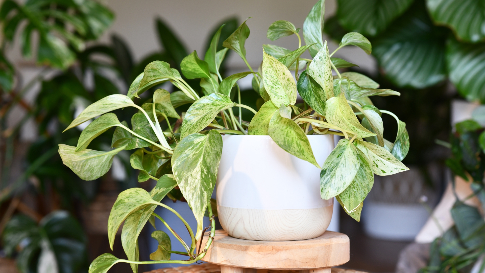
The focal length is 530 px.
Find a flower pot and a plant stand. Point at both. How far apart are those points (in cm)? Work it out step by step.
Flower pot: pixel (271, 190), depth ≈ 65.2 cm
Plant stand: pixel (278, 253), depth ≈ 63.4 cm
Offset in the image plane ≈ 7.4 cm
Depth offset = 65.2 - 63.4 = 1.8 cm
Distance = √(offset in the image plane² + depth offset²) = √(7.4² + 1.8²) = 7.6 cm
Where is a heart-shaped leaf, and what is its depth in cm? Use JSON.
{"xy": [198, 170], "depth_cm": 59.1}
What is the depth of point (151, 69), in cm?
64.3
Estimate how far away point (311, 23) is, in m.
0.728
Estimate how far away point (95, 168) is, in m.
0.674
